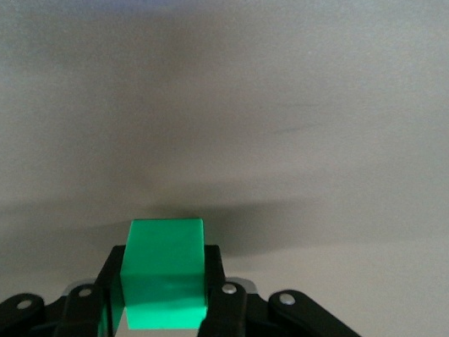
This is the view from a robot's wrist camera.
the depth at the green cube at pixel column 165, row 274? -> 13.0 cm
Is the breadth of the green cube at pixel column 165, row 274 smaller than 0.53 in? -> no
